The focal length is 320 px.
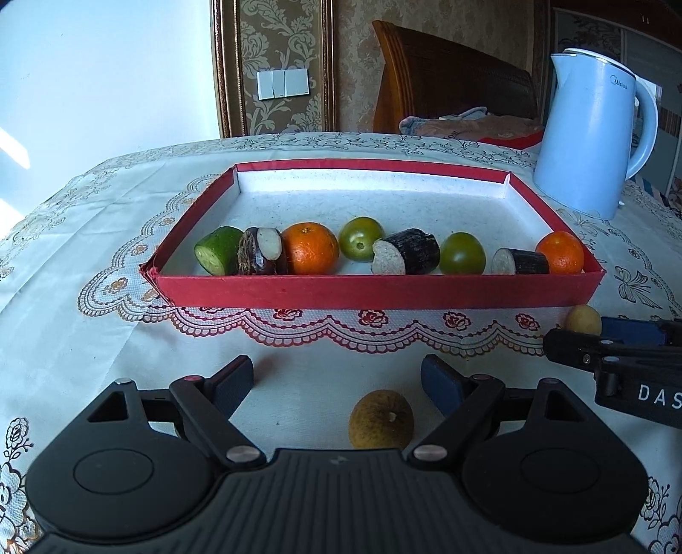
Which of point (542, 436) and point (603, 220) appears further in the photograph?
point (603, 220)

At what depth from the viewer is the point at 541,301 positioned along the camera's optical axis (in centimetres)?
19.0

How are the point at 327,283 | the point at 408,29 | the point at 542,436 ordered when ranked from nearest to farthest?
the point at 542,436 < the point at 327,283 < the point at 408,29

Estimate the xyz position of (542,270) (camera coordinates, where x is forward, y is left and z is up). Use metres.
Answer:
(0.182, -0.137, 0.008)

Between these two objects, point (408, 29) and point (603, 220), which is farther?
point (408, 29)

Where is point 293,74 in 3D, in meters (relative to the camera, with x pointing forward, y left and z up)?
(0.825, 0.134, 0.642)

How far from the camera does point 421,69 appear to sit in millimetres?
1059

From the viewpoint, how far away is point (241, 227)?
281 millimetres

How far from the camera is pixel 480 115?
1.31 meters

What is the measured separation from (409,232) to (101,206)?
41.9 cm

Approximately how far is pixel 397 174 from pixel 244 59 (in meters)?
0.72

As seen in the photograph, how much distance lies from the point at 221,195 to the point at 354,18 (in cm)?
106.9

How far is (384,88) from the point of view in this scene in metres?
1.05

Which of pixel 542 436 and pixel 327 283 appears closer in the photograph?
pixel 542 436

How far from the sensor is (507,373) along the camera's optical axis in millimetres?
158

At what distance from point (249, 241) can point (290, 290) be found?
0.128 feet

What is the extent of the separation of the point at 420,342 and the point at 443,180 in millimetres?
220

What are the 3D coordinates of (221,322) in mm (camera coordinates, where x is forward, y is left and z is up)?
(190, 72, -24)

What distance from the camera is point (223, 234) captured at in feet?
0.69

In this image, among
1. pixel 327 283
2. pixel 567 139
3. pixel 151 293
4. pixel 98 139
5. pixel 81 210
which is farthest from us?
pixel 98 139

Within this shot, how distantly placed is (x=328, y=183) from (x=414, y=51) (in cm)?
111.4

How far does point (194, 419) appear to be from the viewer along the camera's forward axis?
70 millimetres

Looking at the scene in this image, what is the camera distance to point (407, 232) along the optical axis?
0.21 metres
